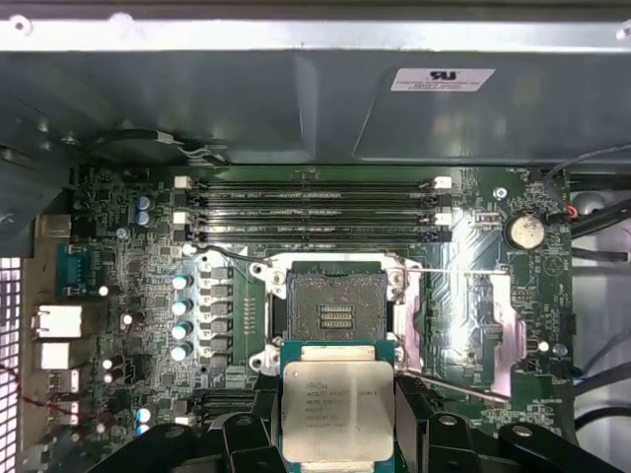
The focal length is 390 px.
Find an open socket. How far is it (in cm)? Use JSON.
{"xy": [335, 306], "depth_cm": 23.2}
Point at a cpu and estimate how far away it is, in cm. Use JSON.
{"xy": [337, 408], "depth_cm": 15.0}
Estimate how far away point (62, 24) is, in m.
0.09
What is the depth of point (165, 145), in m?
0.20
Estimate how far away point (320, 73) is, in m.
0.12
